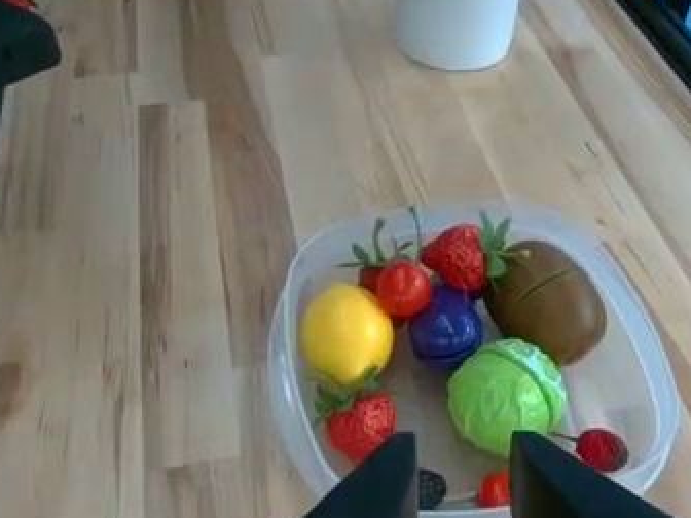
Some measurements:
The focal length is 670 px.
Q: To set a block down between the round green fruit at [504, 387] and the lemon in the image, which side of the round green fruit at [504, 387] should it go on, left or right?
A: left
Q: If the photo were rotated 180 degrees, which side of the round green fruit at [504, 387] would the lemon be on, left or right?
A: right
